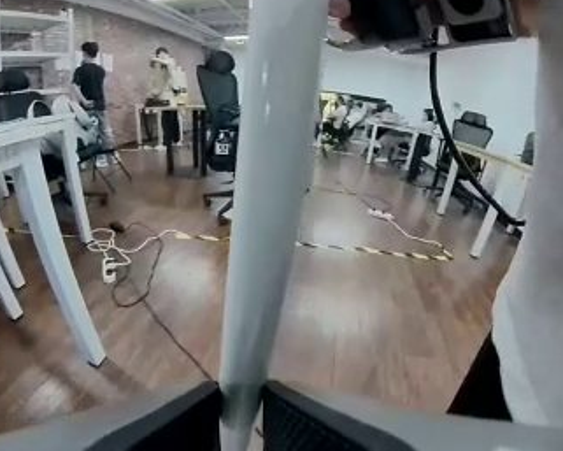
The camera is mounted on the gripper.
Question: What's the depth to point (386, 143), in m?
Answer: Close to 5.172 meters.

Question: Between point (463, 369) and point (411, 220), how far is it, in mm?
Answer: Best guess: 1669 millimeters.

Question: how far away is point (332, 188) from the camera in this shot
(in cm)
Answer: 293.3 centimeters or so.

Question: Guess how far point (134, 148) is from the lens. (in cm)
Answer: The depth is 414.9 centimeters.

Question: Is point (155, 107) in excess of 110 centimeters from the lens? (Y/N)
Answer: Y

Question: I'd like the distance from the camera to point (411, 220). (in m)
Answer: About 2.411 meters.

